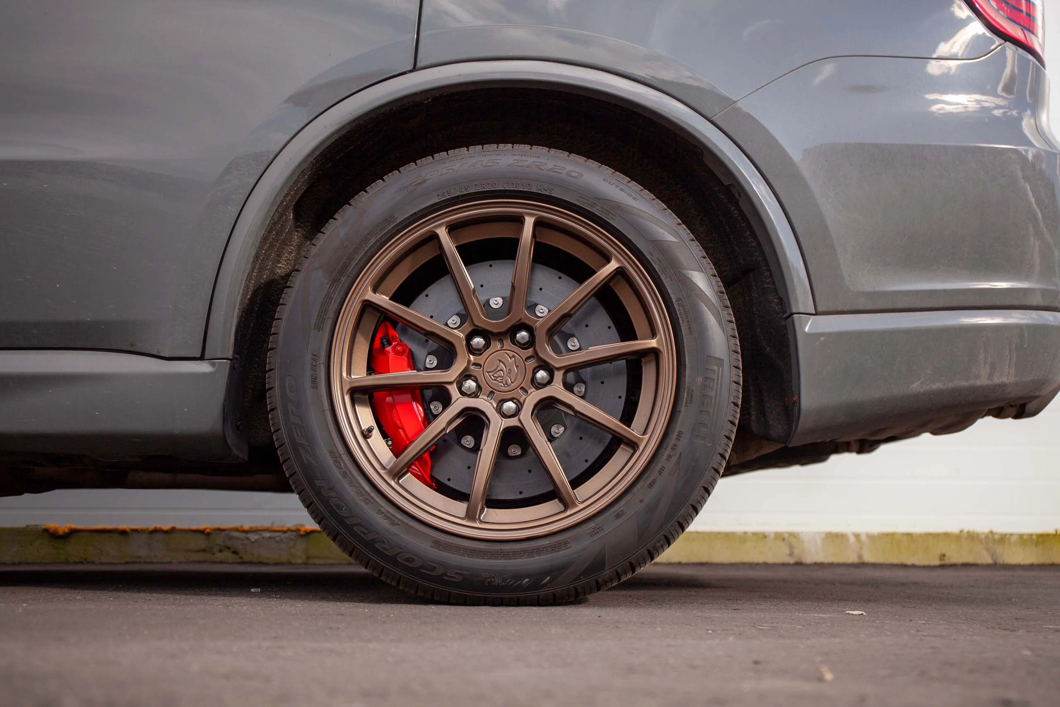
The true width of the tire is 0.8 m.
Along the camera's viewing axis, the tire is 1.7 m out.
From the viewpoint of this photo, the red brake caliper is 1.8 m away.
